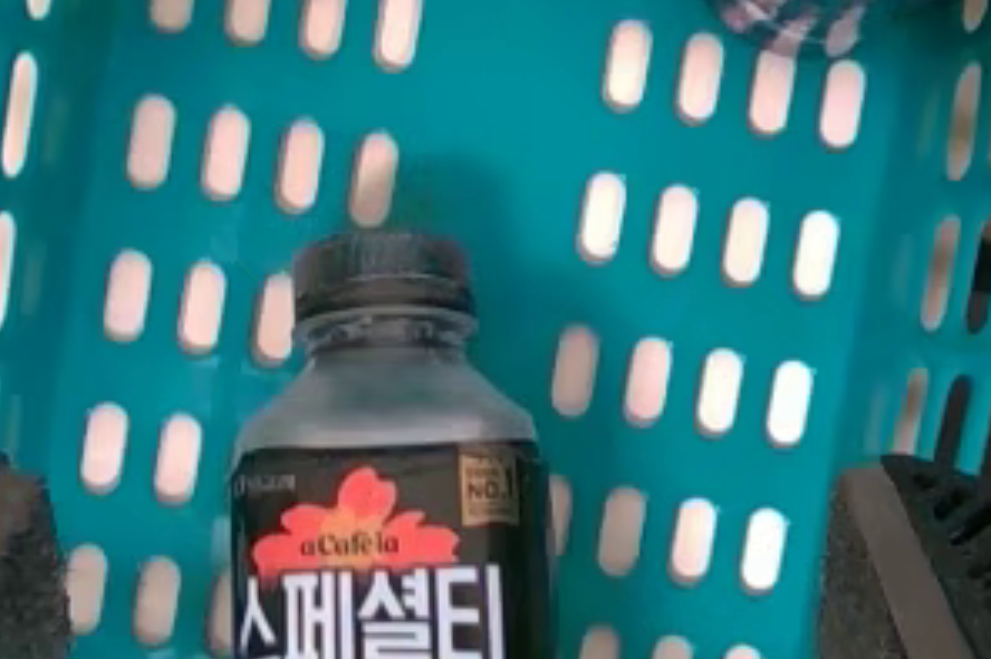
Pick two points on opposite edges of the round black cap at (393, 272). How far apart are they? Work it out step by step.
Real size ~ 3.6 cm
Edges: (296, 277), (466, 270)
Apparent size = sqrt((466 - 296)**2 + (277 - 270)**2) = 170 px
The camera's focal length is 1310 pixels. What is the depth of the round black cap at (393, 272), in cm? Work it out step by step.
Depth = focal length * real size / apparent size = 1310 * 3.6 / 170 = 27.7 cm
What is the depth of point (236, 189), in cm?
31.0
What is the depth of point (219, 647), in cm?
31.8
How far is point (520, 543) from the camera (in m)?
0.256
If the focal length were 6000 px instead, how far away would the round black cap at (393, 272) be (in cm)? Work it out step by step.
Depth = focal length * real size / apparent size = 6000 * 3.6 / 170 = 127.1 cm
